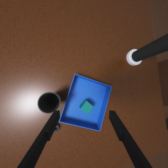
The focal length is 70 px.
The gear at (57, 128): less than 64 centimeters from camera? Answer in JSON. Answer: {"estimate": true}
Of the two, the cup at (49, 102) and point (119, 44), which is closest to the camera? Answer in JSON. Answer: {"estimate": "cup at (49, 102)"}
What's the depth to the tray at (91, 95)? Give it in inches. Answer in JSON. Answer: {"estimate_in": 14.4}
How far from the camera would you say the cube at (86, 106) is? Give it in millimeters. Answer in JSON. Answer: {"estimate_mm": 314}
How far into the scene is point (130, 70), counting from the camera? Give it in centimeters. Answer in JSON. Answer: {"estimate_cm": 42.0}
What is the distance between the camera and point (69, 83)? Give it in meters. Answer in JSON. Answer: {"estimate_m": 0.351}
